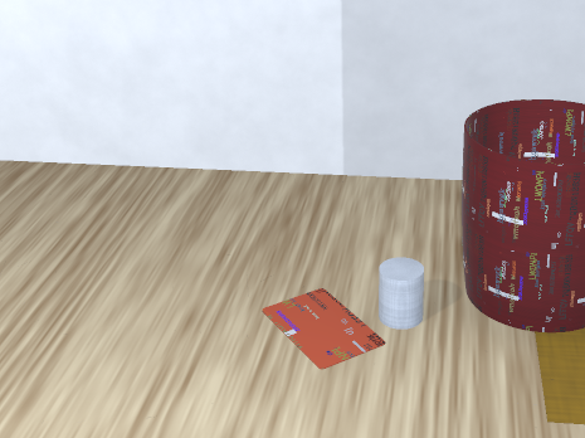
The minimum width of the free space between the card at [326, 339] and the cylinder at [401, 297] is 12 mm.
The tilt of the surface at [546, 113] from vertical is 0°.
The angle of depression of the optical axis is 28°.
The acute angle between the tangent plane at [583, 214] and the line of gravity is 1°.
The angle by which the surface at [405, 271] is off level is 0°.
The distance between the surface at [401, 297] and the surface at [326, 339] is 60 mm.
